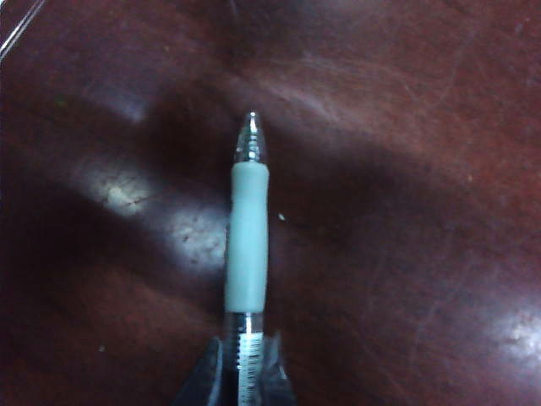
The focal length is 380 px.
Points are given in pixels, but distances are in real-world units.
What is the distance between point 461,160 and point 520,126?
0.072ft

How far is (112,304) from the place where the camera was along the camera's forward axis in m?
0.11

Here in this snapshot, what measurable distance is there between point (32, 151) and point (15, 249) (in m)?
0.03

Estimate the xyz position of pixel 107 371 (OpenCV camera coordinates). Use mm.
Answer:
(-45, 45, 103)

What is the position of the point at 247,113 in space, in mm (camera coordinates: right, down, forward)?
(-9, -27, 117)

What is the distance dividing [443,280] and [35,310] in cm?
11.3

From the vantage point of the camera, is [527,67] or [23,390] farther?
[527,67]

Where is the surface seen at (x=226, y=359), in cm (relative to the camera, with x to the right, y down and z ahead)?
(-1.3, 4.1, 10.0)

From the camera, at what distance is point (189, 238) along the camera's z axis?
0.11 m

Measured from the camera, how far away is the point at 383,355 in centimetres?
10.4

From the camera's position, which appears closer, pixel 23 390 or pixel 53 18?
pixel 23 390

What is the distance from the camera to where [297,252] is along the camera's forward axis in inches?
4.29

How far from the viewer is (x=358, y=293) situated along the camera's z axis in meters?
0.11

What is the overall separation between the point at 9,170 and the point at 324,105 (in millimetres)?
95

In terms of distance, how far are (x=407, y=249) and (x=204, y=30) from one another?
0.301 feet

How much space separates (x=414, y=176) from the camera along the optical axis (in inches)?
4.49

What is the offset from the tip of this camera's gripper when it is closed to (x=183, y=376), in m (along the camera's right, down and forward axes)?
(-0.016, 0.009, 0.007)

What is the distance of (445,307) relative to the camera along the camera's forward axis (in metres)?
0.11

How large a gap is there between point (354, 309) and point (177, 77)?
0.285 feet

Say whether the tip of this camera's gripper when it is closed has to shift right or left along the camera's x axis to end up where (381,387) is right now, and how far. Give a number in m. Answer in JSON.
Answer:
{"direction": "right", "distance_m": 0.037}

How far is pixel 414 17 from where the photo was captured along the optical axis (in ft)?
0.41

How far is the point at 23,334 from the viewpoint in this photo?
104 millimetres

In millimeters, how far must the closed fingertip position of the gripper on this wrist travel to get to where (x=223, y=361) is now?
8
